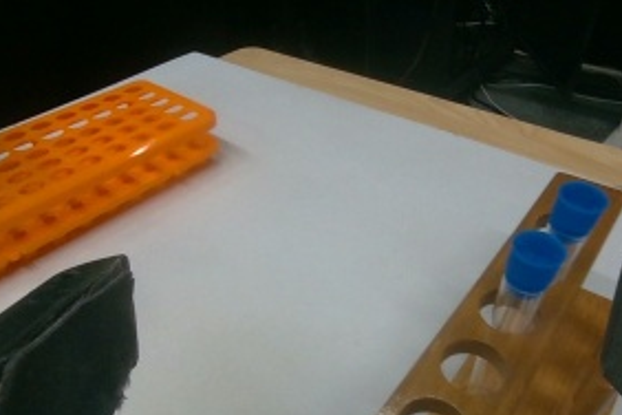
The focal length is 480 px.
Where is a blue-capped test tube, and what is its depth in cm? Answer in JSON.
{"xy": [539, 252], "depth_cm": 14.9}
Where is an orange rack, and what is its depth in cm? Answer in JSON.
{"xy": [16, 188], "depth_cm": 33.6}
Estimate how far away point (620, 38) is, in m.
1.81
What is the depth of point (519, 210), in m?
0.36
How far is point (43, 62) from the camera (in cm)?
104.3
